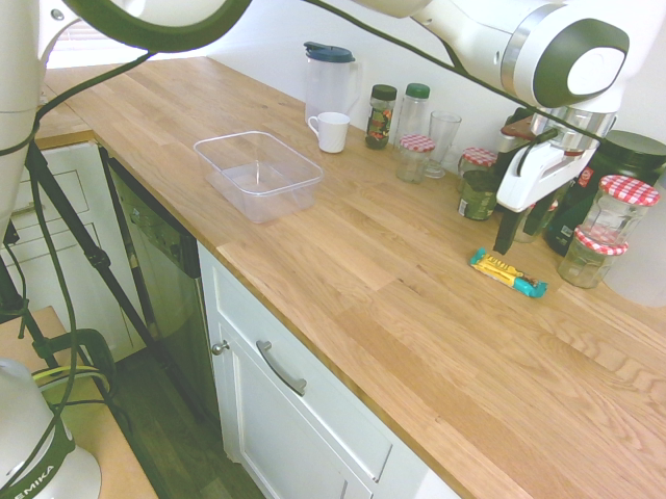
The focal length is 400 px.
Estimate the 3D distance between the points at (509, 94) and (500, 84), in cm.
1.5
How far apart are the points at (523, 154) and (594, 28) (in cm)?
13.6
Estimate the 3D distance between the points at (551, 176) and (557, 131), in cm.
5.8
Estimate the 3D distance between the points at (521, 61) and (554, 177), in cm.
18.4
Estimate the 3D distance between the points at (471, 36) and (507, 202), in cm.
20.0
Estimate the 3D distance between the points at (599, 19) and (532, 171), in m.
0.159
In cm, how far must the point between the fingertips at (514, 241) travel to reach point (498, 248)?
4.9
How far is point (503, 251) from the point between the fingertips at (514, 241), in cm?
5.0
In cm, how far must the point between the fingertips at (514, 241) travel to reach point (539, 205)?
6.6
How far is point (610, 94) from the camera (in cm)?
45.2
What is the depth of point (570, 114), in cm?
47.2
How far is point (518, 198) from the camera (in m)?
0.496
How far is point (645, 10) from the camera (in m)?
0.399
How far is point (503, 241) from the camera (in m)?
0.589
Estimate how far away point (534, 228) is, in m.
0.642
